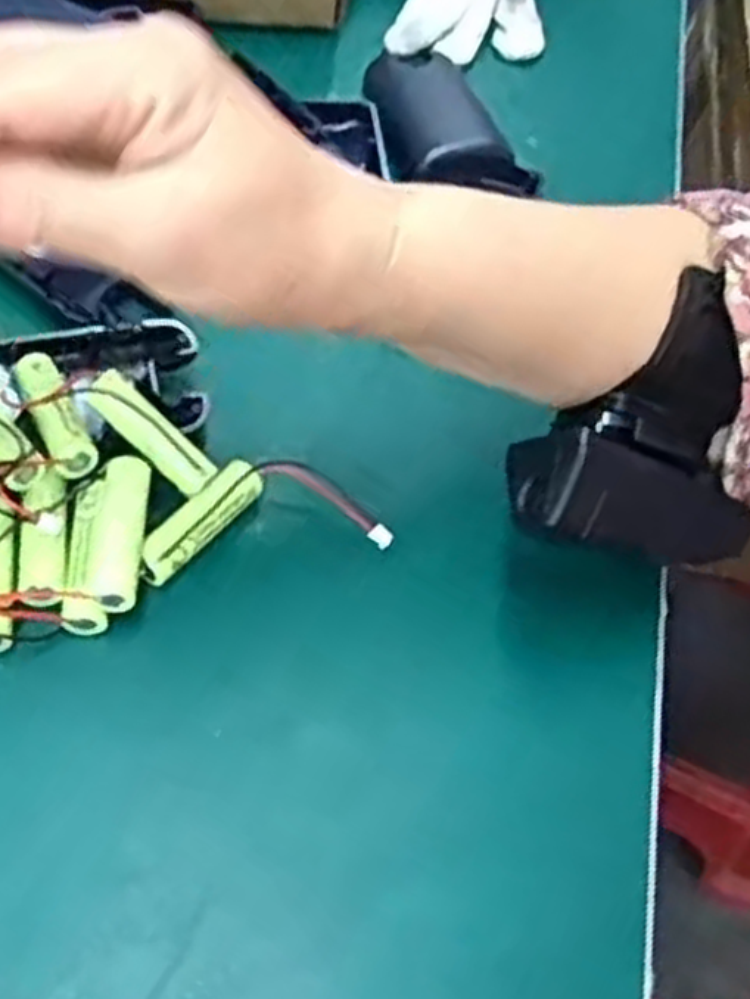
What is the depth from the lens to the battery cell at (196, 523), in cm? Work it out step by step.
Edge pixels: (143, 574), (258, 469)
Actual span across the view ~ 5.1 cm
Span in the image = sqrt((258 - 143)**2 + (574 - 469)**2) = 156 px
Focal length ~ 1160 px
Distance = focal length * actual span / span in the image = 1160 * 5.1 / 156 = 37.9 cm
